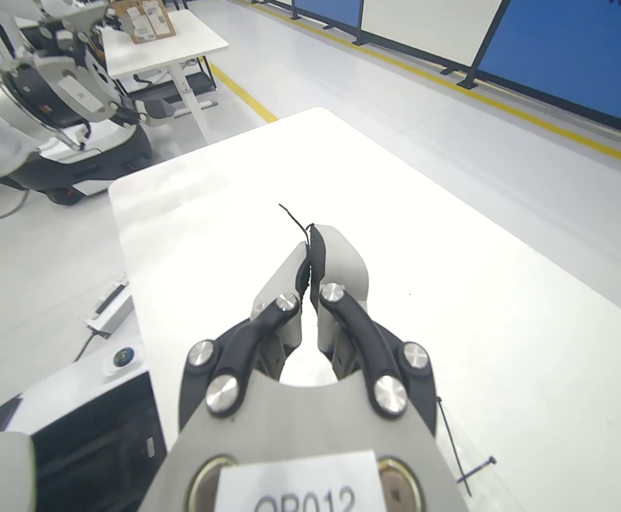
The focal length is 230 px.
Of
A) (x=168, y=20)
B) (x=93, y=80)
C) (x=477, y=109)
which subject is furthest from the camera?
(x=477, y=109)

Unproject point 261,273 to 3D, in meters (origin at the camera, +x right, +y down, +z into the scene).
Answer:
(-0.085, 0.046, 0.360)

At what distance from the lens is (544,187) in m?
1.240

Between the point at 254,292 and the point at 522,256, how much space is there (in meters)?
0.432

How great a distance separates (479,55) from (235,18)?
314.1 centimetres

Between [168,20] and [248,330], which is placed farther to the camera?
[168,20]

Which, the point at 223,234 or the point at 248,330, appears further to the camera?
the point at 223,234

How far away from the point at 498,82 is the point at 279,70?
188.6 centimetres

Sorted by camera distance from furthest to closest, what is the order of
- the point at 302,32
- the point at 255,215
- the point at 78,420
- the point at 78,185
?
1. the point at 302,32
2. the point at 78,185
3. the point at 78,420
4. the point at 255,215

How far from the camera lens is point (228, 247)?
0.388 m

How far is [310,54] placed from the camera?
89.07 inches

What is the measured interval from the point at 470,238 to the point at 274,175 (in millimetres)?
398

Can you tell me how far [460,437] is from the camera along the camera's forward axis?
24.5cm

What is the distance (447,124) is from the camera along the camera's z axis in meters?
1.573

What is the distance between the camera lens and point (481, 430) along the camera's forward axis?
0.812ft

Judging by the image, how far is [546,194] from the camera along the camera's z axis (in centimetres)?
121.7

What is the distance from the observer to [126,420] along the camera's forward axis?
51.6cm

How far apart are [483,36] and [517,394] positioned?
8.052ft

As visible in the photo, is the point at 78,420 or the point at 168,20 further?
the point at 168,20

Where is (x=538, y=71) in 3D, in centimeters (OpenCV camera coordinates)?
(156.3, -122.0, 151.0)

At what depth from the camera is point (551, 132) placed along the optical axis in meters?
1.469

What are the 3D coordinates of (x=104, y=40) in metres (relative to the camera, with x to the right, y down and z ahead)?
(-1.219, -1.188, 1.231)

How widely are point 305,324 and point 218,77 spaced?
8.832 feet
